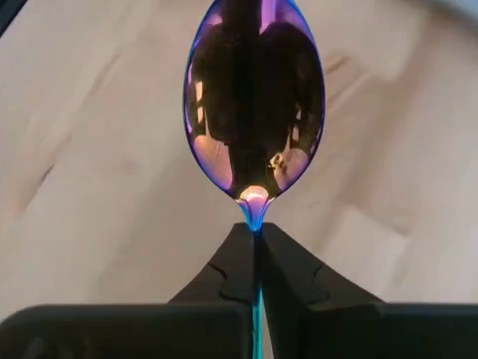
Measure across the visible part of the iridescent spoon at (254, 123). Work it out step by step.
Actual span ≈ 4.3 cm
Opposite edges: (185, 123), (322, 123)
Span in the image = 322 - 185 = 137 px
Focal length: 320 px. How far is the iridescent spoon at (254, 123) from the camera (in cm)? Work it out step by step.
Depth = focal length * actual span / span in the image = 320 * 4.3 / 137 = 10.0 cm
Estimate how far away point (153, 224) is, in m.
0.16
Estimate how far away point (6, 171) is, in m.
0.16
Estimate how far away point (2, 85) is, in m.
0.16
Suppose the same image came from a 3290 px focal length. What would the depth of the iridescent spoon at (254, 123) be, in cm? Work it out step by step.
Depth = focal length * actual span / span in the image = 3290 * 4.3 / 137 = 103.3 cm
